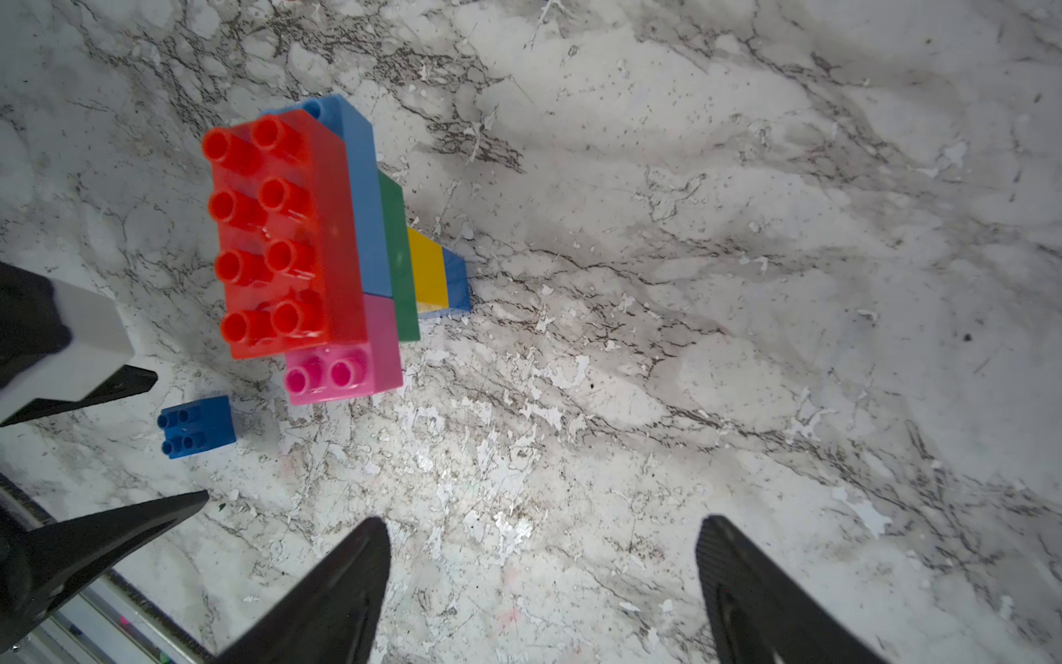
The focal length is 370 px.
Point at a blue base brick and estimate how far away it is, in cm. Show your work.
Position in the image: (197, 423)
Opposite edges: (189, 402), (202, 451)
Apparent size = √((202 - 189)² + (451 - 402)²) = 51 px
Real size ≈ 3.0 cm
Depth = focal length × real size / apparent size = 370 × 3.0 / 51 = 21.8 cm
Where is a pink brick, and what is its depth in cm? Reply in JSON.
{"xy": [333, 372], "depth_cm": 11.9}
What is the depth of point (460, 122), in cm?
23.8
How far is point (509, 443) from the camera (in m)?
0.232
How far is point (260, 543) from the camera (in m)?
0.255
